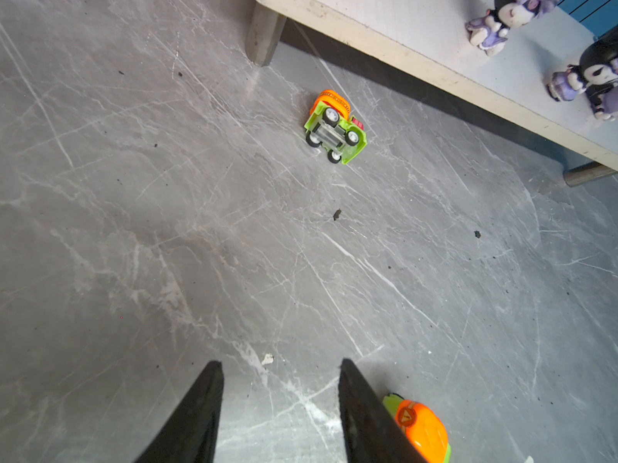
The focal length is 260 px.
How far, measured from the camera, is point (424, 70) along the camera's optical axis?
211mm

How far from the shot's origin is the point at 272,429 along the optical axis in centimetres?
15.5

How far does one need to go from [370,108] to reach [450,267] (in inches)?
6.32

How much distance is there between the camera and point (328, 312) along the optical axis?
189 millimetres

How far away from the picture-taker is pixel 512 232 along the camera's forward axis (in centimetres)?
31.8

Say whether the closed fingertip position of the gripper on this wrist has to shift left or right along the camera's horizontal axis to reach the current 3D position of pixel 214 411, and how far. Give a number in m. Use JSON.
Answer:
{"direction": "left", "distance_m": 0.019}

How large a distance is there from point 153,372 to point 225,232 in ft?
0.27

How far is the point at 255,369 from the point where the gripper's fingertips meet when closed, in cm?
7.3

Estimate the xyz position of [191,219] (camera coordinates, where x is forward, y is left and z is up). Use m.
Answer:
(0.159, 0.076, 0.007)

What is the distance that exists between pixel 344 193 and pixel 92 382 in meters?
0.20

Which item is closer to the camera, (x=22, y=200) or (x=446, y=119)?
(x=22, y=200)

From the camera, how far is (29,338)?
11.2 centimetres

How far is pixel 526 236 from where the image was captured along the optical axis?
32.7cm

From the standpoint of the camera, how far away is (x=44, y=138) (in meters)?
0.13

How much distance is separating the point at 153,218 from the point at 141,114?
0.222 feet

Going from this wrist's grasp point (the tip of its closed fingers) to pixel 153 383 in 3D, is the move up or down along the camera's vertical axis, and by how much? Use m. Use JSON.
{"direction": "down", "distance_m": 0.027}

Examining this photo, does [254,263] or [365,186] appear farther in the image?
[365,186]

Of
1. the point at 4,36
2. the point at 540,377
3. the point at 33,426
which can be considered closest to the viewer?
the point at 33,426

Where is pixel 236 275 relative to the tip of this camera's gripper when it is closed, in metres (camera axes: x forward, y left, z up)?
(0.071, 0.036, 0.023)

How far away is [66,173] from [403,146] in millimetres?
271

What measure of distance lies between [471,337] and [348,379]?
0.21 meters

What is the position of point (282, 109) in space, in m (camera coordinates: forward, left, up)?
(0.212, 0.023, 0.094)

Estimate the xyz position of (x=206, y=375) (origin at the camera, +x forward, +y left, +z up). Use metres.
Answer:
(0.082, 0.034, -0.043)

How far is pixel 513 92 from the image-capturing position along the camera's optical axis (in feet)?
0.81

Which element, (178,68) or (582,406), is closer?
(178,68)

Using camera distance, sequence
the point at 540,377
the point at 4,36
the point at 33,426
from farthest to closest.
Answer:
the point at 540,377 → the point at 4,36 → the point at 33,426

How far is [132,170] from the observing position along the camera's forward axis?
149 mm
